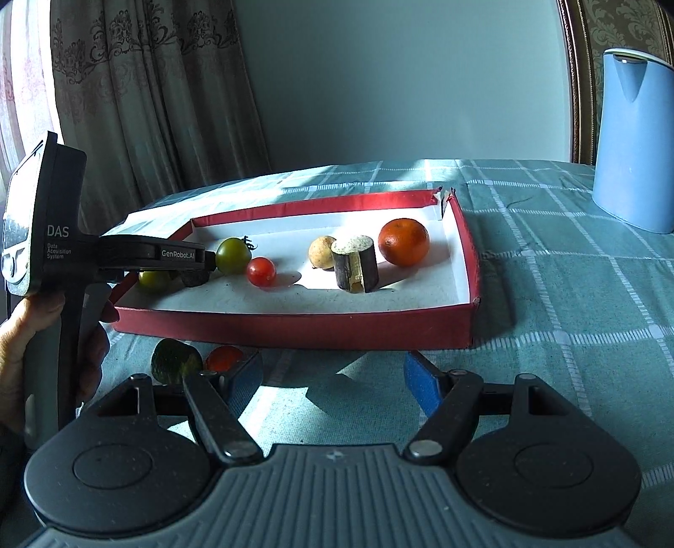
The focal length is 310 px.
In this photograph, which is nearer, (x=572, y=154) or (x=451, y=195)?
(x=451, y=195)

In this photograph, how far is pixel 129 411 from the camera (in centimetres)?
7.0

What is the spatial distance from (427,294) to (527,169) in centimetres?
41.1

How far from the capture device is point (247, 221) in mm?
366

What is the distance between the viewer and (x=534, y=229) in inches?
10.84

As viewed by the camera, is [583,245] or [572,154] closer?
[583,245]

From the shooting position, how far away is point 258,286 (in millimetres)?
269

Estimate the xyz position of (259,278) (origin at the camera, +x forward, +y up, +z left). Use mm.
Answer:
(264, 3, 64)

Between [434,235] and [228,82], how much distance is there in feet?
4.088

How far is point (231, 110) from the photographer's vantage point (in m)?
1.126

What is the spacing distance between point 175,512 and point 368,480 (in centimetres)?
3.4

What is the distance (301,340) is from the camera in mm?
193

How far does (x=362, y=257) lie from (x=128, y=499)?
8.19 inches

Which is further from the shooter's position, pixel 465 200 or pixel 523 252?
pixel 465 200

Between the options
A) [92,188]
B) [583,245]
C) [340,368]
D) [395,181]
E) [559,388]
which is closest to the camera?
[559,388]

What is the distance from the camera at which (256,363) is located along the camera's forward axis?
0.386ft

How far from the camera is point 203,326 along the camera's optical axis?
206 millimetres

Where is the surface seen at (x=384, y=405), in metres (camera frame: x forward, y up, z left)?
(0.157, -0.066, -0.027)

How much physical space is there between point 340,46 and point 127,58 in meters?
0.736

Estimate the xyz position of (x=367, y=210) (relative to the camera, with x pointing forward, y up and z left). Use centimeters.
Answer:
(33.1, 7.6, -3.5)

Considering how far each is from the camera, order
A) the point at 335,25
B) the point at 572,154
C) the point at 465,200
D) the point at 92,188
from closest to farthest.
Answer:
the point at 465,200, the point at 572,154, the point at 92,188, the point at 335,25

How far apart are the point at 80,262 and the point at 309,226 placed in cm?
25.1

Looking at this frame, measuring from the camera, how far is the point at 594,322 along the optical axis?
16.2cm
